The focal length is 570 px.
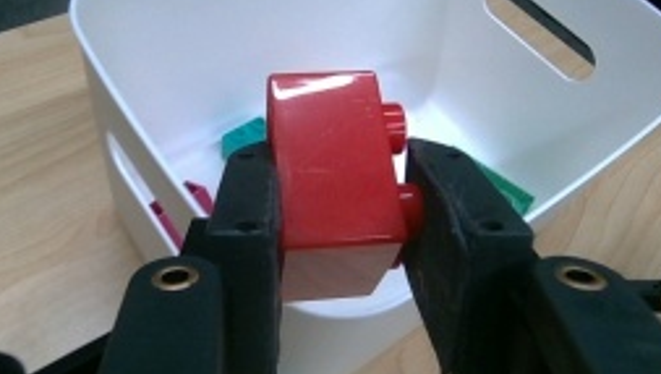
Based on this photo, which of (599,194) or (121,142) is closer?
(121,142)

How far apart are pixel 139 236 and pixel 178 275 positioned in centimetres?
22.2

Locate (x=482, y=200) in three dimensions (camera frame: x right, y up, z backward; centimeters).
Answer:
(2.2, -0.2, -8.6)

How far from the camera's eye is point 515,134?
0.387m

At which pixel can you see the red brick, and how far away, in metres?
(333, 179), 0.100 metres

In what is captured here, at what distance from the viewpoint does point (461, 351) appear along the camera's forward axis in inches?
3.22

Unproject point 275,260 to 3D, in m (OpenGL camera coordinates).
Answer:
(-0.008, -0.010, -0.080)

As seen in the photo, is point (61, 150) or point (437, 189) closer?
point (437, 189)

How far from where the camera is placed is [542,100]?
360 mm

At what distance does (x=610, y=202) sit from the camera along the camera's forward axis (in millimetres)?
419

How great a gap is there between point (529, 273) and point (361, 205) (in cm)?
3.1

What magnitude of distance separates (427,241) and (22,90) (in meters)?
0.348

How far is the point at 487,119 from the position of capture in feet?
1.309

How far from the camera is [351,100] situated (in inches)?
4.45

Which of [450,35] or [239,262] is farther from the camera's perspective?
[450,35]

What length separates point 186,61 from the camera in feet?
0.973

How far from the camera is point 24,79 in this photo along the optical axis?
0.361m

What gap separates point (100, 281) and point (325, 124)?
23.6cm
